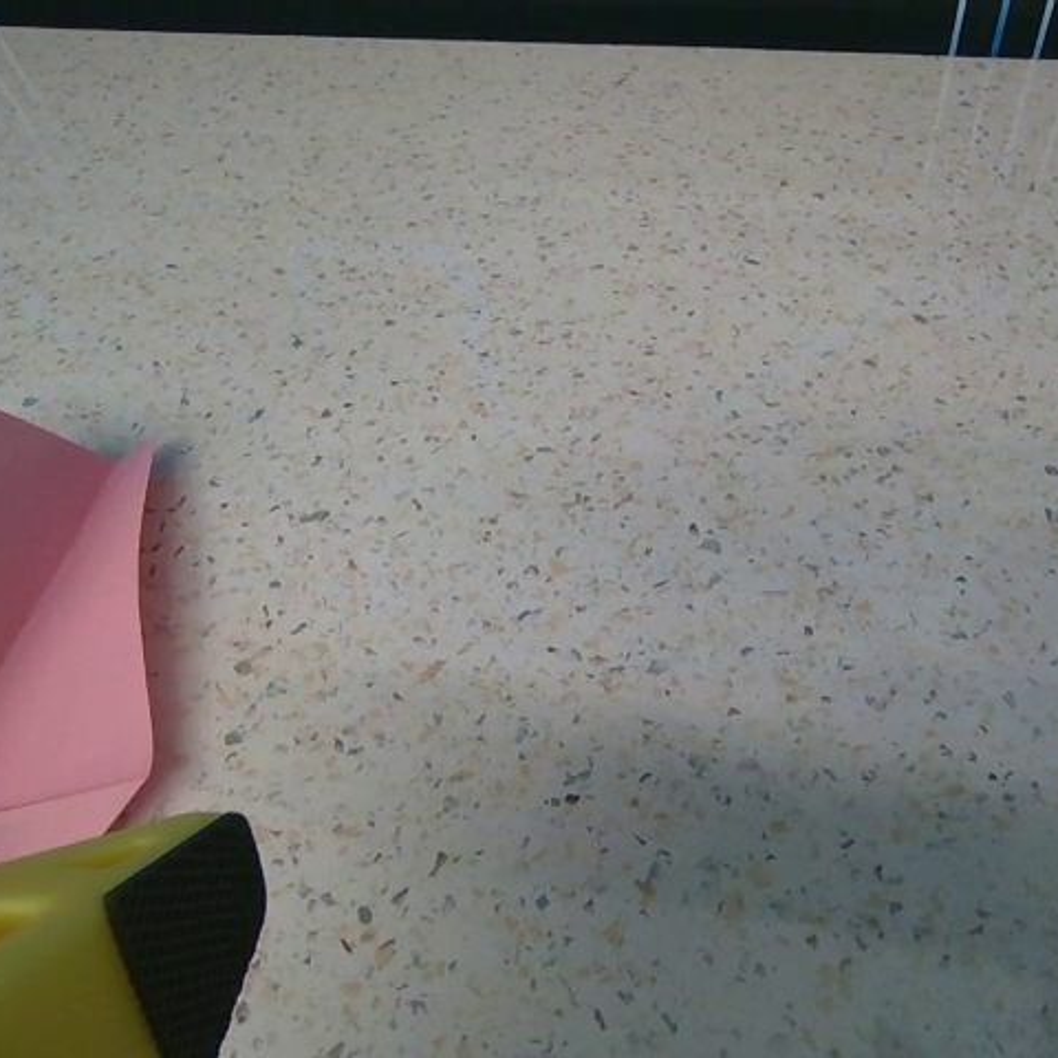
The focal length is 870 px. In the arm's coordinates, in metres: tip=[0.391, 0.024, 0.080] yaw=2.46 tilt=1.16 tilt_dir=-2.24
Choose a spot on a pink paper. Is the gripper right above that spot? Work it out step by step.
Pink paper: pixel (40, 642)
Going straight down, the gripper lands at: (682, 1005)
Error right in the image ≈ -0.149 m
Error up in the image ≈ 0.075 m
Image right, in the arm's axes = (cos(yaw), sin(yaw)) = (cos(2.46), sin(2.46)) = (-0.777, 0.630)
Image up, in the arm's axes = (-sin(yaw), cos(yaw)) = (-0.630, -0.777)
Move = error right × image right + error up × image up = -0.149 × (-0.777, 0.630) + 0.075 × (-0.630, -0.777) = (0.069, -0.152) m
Goal = tip + move = (0.391, 0.024) + (0.069, -0.152) = (0.460, -0.128) m
Length of the move = √(0.069² + (-0.152)²) = 0.167 m
Lined up (within 0.02 m)? 0.167 ≥ 0.02, so no
